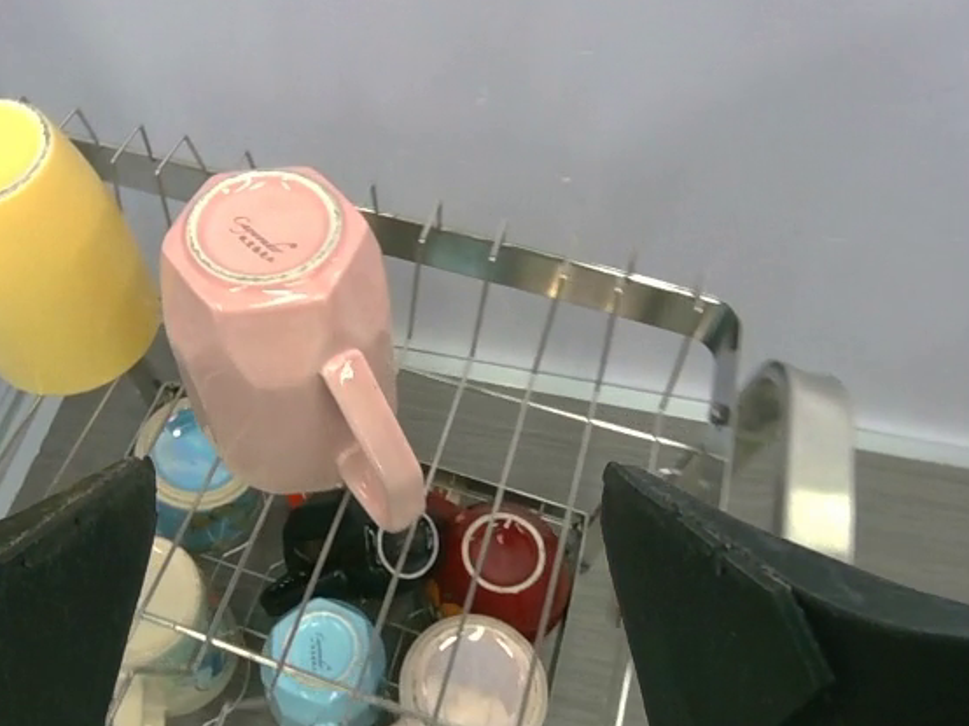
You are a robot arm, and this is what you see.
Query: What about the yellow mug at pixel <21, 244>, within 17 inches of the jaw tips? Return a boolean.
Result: True
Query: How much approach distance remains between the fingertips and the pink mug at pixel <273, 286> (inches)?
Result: 3.2 inches
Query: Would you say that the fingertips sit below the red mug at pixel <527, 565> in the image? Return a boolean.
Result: False
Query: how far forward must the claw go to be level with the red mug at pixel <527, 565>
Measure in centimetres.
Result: 15.2 centimetres
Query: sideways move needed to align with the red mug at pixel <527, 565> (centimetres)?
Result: 9.5 centimetres to the right
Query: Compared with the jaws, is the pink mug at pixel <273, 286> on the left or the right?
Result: Left
